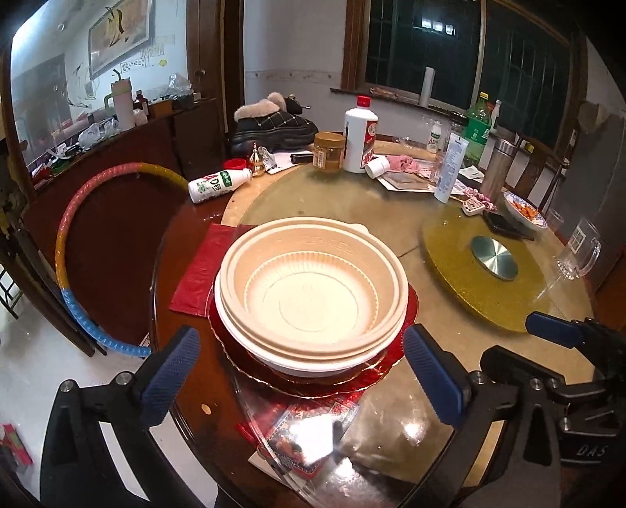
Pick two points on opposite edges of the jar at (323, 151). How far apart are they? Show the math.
Physical span ≈ 6.8 cm
Opposite edges: (312, 150), (343, 154)
Span in the image = √((343 - 312)² + (154 - 150)²) = 31 px
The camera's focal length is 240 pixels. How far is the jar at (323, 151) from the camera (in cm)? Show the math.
Depth = focal length · physical span / span in the image = 240 · 6.8 / 31 = 52.6 cm
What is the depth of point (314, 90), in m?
1.455
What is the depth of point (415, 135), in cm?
140.5
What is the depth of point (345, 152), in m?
0.523
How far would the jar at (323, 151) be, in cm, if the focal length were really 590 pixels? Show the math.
Depth = focal length · physical span / span in the image = 590 · 6.8 / 31 = 129.4 cm
